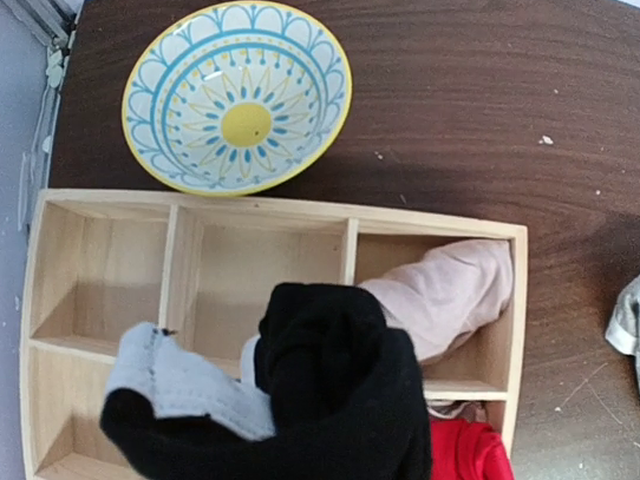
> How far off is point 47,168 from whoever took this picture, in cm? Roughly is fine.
24 cm.
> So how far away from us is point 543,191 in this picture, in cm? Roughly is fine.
24 cm.
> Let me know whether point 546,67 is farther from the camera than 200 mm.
Yes.
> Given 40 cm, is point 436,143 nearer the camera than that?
Yes.
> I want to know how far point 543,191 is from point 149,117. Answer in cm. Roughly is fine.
25 cm.
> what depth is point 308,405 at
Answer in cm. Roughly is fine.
9 cm.
